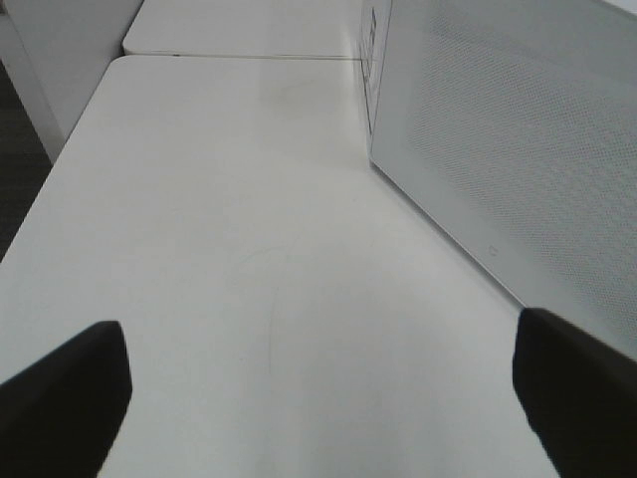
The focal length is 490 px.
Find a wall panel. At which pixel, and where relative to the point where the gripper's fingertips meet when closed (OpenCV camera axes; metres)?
(60, 60), offset (-0.281, -0.204, 0.423)

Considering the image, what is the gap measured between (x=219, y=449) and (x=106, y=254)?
210 millimetres

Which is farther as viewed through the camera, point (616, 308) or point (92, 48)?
point (92, 48)

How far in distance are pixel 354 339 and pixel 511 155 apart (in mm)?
186

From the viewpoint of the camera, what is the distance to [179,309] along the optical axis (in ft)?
1.355

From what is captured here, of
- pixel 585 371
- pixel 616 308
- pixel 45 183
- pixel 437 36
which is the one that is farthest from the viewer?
pixel 45 183

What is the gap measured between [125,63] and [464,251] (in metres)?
0.512

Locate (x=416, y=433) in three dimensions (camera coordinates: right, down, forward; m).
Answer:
(0.070, 0.152, 0.348)

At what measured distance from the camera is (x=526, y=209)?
1.232 ft

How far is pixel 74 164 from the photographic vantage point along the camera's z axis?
0.534m

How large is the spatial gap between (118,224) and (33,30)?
212 millimetres

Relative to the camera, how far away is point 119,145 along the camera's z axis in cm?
55.6

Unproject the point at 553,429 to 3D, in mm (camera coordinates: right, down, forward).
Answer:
(50, 45, 105)

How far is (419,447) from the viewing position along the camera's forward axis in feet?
1.121

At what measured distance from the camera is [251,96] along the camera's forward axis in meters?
0.629

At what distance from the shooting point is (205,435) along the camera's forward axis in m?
0.344

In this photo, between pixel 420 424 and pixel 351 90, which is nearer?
pixel 420 424

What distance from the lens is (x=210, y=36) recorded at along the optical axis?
72.9 cm
